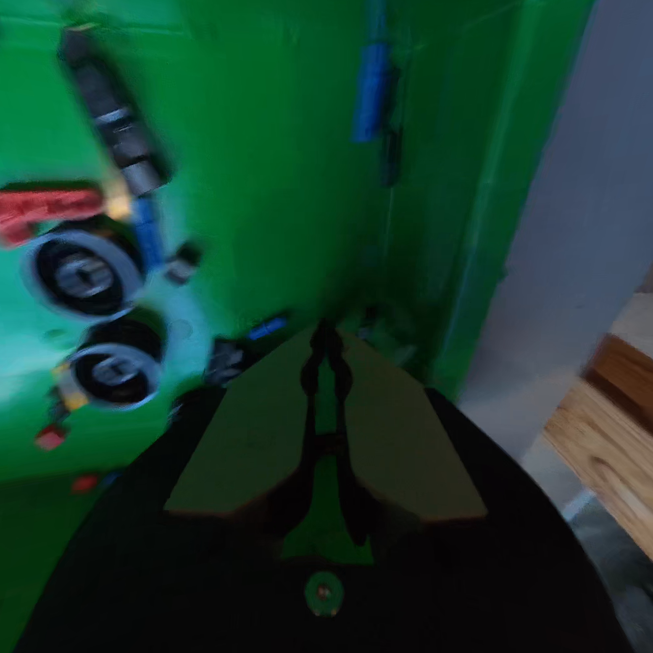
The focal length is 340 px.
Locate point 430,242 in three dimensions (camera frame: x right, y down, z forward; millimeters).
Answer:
(33, -26, 111)

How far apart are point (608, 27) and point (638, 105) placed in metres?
0.033

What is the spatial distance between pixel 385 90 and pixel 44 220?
0.377 feet

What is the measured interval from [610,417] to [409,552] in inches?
26.03

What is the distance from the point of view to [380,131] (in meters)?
0.120

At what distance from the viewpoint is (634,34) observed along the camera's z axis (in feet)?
0.411

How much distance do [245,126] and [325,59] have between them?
30 mm

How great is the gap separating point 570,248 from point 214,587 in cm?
19.2

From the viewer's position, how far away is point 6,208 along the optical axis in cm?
10.3

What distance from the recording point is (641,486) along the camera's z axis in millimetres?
482

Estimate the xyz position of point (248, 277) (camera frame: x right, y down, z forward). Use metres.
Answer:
(-0.031, -0.018, 0.138)

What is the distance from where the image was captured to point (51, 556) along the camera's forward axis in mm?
145

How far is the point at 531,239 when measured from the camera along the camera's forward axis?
158 mm

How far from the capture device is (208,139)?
0.368 ft

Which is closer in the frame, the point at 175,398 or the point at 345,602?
the point at 345,602

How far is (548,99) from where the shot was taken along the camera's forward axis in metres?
0.080

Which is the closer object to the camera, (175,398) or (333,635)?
(333,635)

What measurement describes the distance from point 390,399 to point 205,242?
0.088 meters

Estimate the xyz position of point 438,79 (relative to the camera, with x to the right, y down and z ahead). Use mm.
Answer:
(31, -67, 100)

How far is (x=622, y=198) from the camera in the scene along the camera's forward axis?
0.156 meters
